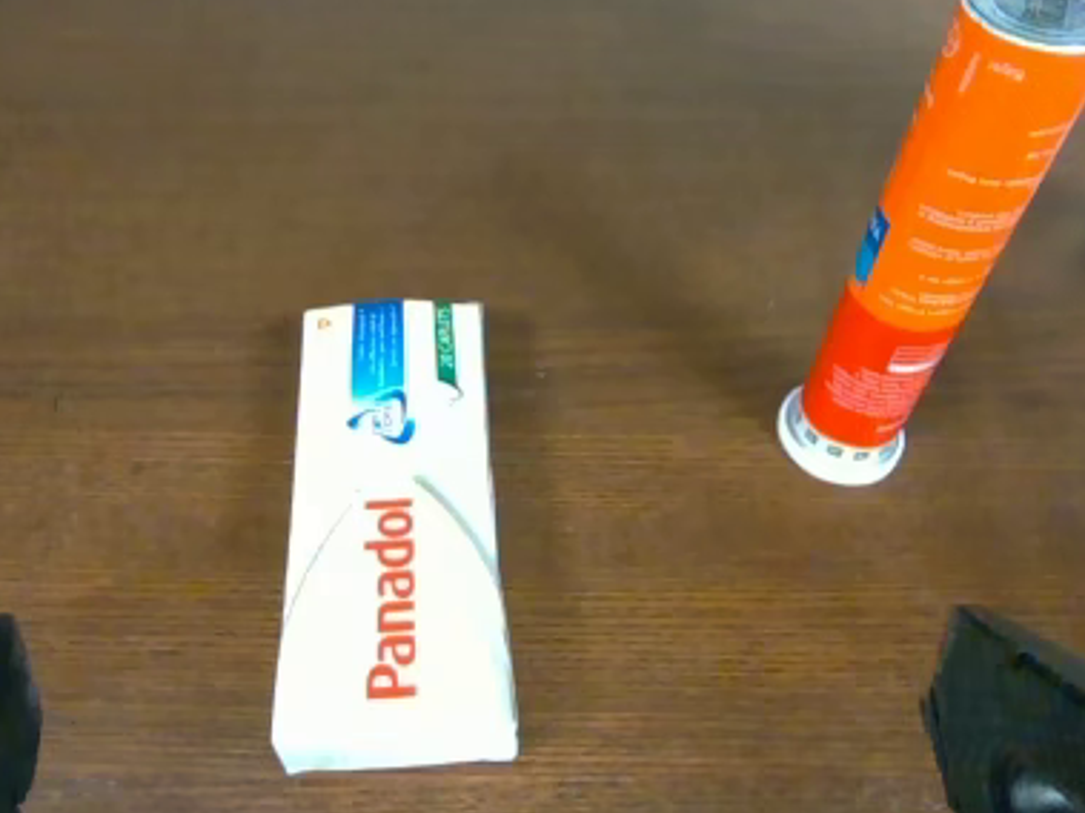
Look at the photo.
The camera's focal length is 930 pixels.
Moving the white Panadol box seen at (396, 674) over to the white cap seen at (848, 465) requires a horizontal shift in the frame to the right.
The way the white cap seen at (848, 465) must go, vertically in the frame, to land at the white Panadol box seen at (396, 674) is down.
